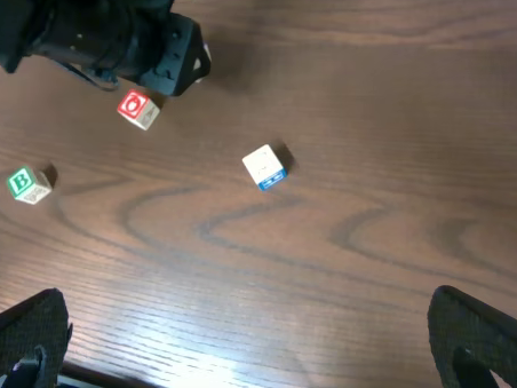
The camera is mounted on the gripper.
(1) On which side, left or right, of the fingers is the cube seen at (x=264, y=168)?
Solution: Relative to the end effector, the cube seen at (x=264, y=168) falls on the right.
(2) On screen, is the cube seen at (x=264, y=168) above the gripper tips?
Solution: Yes.
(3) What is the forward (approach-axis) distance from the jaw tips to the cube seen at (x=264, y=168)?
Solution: The approach-axis offset between the TCP and the cube seen at (x=264, y=168) is 26.3 cm.
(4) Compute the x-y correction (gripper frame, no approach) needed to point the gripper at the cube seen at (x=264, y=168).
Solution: The sideways and vertical offset from the gripper's axis to the cube seen at (x=264, y=168) is 2.0 cm right and 6.9 cm down.
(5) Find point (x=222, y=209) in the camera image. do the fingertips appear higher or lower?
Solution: In the camera image, the fingertips appear lower than point (x=222, y=209).
